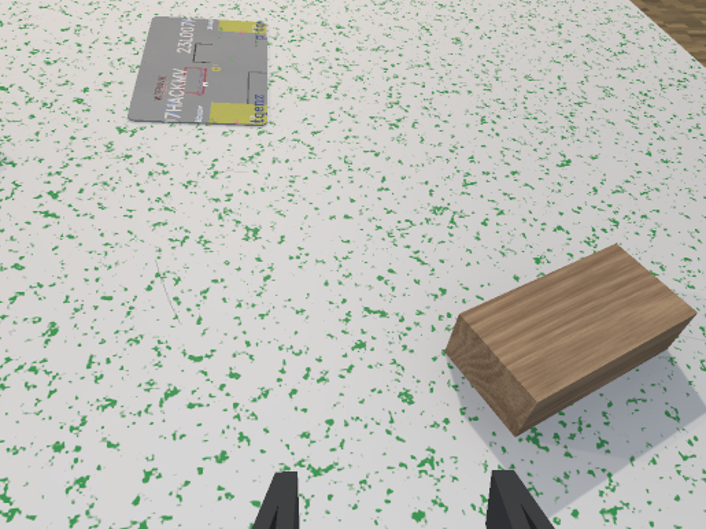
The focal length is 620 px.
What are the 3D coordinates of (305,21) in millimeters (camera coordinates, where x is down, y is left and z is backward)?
(-121, 24, -313)

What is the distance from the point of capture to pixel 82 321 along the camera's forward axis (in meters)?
0.173

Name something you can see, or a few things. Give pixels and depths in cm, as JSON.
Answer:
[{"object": "card", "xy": [202, 73], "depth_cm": 26.8}, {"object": "block", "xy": [565, 336], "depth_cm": 16.7}]

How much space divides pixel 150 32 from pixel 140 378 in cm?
18.8

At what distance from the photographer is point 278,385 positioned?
0.166 meters

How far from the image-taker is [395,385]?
0.560ft

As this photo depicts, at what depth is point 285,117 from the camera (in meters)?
0.254

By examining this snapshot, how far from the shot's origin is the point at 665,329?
17.3cm

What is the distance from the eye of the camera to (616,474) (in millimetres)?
160

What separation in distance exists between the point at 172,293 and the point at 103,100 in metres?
0.108

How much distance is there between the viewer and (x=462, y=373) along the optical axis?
6.93 inches

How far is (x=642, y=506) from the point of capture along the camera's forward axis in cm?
15.5

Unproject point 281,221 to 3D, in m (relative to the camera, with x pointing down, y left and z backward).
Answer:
(-0.015, 0.024, -0.211)

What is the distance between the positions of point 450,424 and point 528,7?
27.4 cm

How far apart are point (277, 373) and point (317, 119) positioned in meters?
0.124
